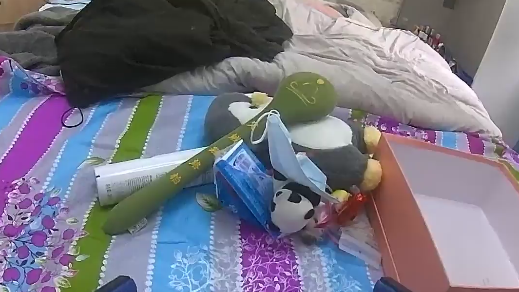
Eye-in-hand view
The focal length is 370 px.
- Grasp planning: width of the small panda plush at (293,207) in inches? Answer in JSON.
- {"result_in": 2.3}
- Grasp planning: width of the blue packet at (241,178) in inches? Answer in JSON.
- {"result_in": 3.1}
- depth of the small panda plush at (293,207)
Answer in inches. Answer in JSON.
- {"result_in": 19.2}
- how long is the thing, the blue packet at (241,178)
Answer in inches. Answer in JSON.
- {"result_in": 4.4}
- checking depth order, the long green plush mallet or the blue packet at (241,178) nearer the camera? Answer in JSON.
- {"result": "blue packet"}
